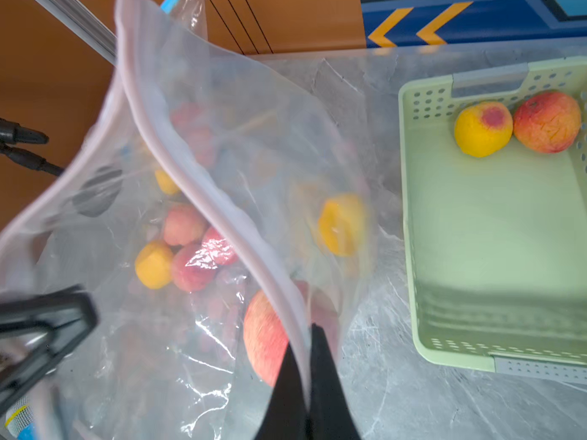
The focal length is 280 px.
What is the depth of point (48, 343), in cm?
11.0
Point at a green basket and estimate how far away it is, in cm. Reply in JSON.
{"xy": [406, 197], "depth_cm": 32.6}
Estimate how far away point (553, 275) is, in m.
0.32
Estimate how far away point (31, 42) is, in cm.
56.9
